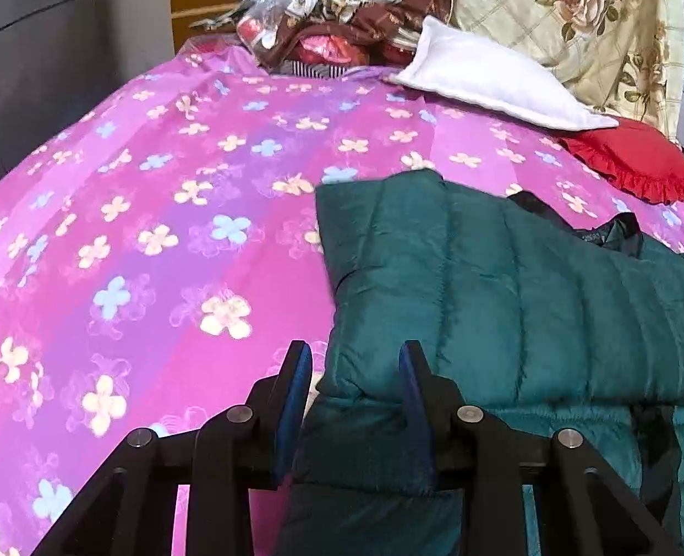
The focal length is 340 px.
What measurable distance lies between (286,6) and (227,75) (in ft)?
0.910

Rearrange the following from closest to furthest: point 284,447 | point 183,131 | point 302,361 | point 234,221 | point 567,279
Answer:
point 284,447
point 302,361
point 567,279
point 234,221
point 183,131

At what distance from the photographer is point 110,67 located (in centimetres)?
100.6

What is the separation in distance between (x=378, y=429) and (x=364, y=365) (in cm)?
3.3

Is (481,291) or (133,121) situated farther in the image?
(133,121)

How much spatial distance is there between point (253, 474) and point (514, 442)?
0.196ft

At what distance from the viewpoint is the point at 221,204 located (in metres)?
0.307

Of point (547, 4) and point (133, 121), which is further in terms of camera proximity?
point (547, 4)

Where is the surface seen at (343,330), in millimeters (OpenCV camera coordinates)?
(1, 28, 180)

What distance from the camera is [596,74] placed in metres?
0.600

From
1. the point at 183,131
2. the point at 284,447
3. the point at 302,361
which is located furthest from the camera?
the point at 183,131

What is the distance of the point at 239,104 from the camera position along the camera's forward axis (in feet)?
1.571

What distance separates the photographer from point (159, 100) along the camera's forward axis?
1.496ft

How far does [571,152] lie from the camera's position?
0.453 m

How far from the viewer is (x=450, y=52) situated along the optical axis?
1.725ft

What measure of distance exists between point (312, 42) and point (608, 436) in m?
0.840

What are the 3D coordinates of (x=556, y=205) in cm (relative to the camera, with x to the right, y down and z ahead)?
(25.8, -8.5, 34.2)

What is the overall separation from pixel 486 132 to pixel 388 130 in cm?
16.7

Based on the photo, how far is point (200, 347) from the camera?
20.8cm

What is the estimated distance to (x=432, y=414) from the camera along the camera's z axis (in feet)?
0.262

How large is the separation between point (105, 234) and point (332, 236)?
23.2 centimetres

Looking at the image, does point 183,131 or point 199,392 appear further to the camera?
point 183,131

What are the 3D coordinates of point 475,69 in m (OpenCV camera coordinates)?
(0.241, -0.378, 0.495)
